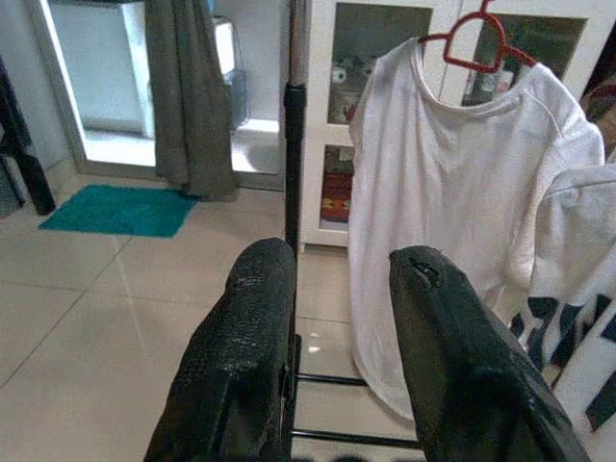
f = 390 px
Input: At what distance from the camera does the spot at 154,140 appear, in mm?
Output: 1344 mm from the camera.
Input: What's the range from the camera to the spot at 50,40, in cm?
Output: It's roughly 137.3 cm from the lens.
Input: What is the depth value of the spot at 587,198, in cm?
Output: The depth is 33.5 cm.
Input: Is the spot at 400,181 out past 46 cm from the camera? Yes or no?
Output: Yes
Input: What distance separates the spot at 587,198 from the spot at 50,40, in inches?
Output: Approximately 66.8 in.
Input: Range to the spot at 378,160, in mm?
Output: Around 610 mm.
